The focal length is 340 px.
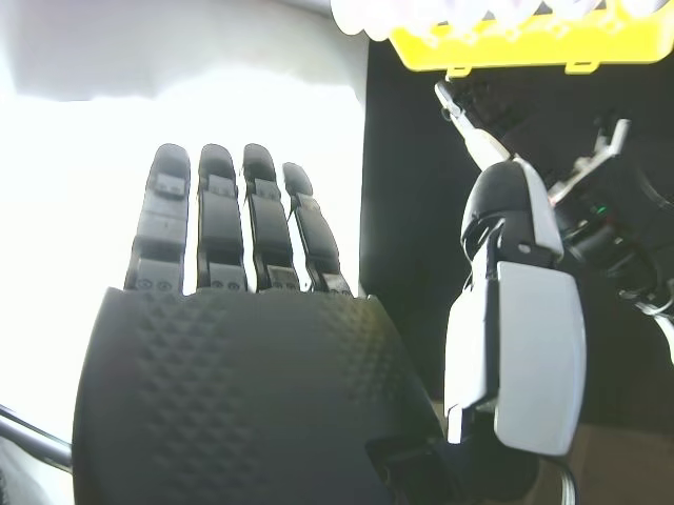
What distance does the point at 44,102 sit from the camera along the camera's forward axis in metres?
0.312
